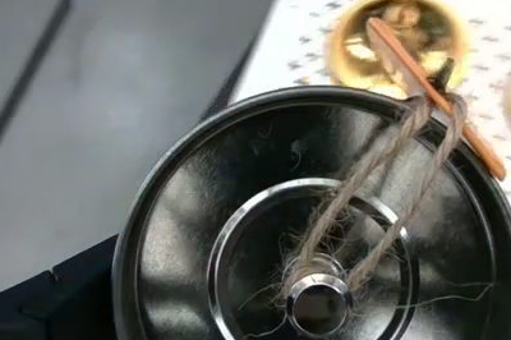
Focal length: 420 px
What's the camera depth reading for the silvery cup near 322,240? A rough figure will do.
3 inches
